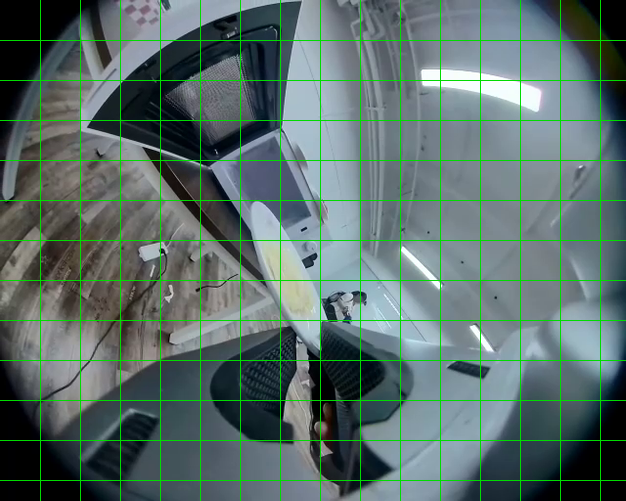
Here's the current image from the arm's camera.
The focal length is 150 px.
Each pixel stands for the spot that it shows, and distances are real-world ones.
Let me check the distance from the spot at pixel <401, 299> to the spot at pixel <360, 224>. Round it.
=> around 2.3 m
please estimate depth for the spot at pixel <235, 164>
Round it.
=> around 0.5 m
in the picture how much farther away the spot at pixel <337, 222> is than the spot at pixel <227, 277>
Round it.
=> around 2.0 m
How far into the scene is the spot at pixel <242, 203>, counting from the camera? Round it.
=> around 0.4 m
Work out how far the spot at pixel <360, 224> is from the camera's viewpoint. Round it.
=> around 3.8 m
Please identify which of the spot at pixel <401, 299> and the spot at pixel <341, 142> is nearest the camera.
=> the spot at pixel <341, 142>
